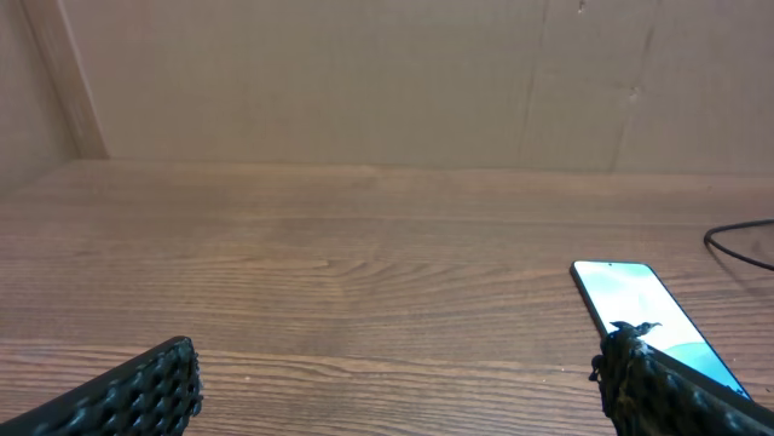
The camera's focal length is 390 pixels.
Estimate depth: the phone seen at (624, 292). (in mm)
The phone seen at (624, 292) has a depth from the camera of 353 millimetres.

Sideways adjustment for the phone seen at (624, 292) in mm?
Relative to the jaws, the side-to-side position of the phone seen at (624, 292) is 214 millimetres right.

